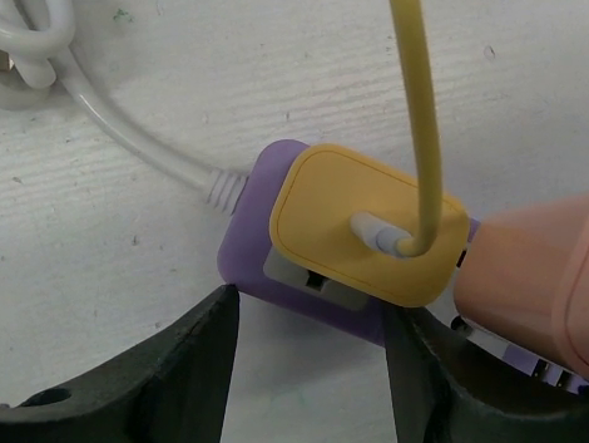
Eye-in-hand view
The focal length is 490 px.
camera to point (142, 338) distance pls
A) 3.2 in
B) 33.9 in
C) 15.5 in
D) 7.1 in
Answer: D
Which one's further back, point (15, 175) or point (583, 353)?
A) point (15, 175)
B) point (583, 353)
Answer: A
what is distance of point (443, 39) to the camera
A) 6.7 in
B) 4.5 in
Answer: A
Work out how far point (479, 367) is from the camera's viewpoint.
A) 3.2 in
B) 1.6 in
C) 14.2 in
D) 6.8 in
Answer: A
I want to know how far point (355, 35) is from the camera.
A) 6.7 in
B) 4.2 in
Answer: A
